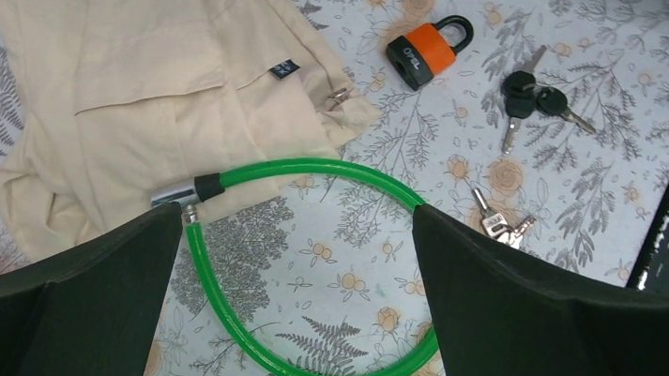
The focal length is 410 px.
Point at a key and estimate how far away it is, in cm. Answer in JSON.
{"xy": [551, 98], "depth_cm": 33.0}
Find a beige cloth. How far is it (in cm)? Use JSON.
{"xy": [144, 46], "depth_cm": 32.6}
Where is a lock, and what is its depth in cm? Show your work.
Position in the image: (421, 55)
Endpoints: (419, 27), (447, 66)
Size in pixels = √((447 - 419)² + (66 - 27)²) = 48 px
Real size ≈ 4.0 cm
Depth = focal length × real size / size in pixels = 410 × 4.0 / 48 = 34.2 cm
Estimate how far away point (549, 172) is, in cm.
33.0
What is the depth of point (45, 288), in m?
0.072
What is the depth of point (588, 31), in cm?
33.8
